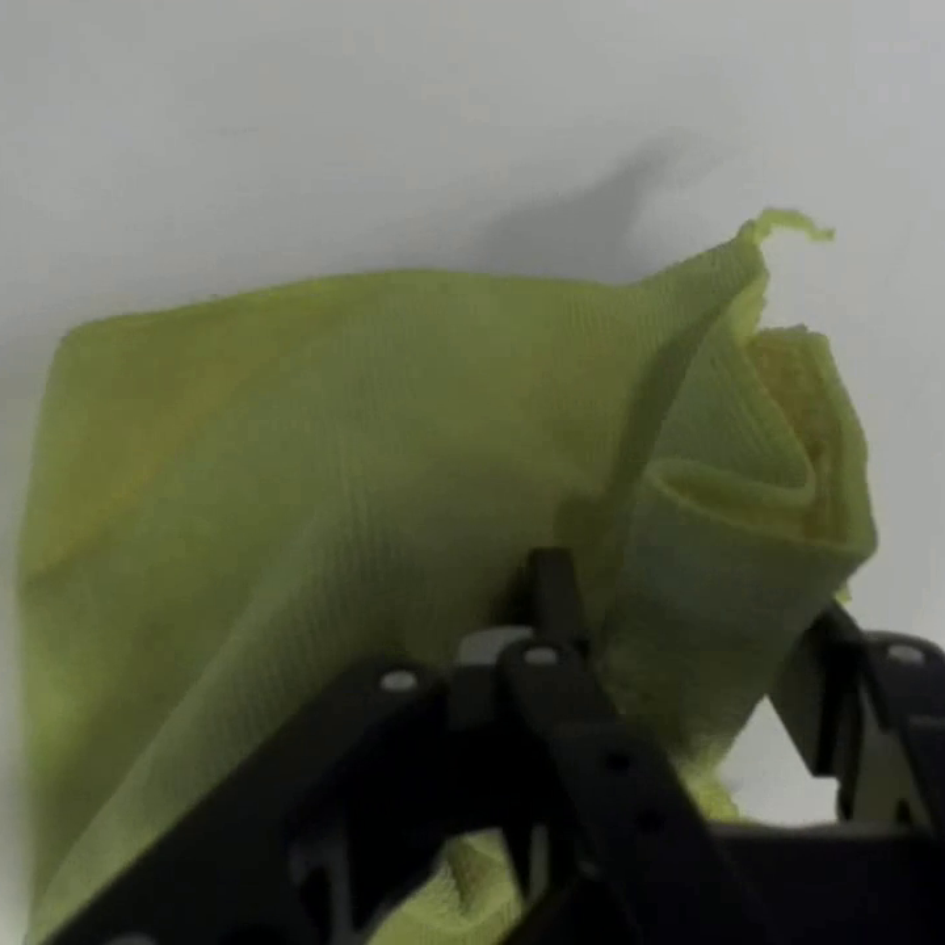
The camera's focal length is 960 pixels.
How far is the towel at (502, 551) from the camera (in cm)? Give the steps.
Real size ~ 15.7 cm
Edges: (23, 638), (865, 486)
Size in pixels = sqrt((865 - 23)**2 + (638 - 486)**2) = 856 px
Depth = focal length * real size / size in pixels = 960 * 15.7 / 856 = 17.6 cm
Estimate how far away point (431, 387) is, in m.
0.173
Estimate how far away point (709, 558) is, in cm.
14.3
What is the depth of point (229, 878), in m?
0.087
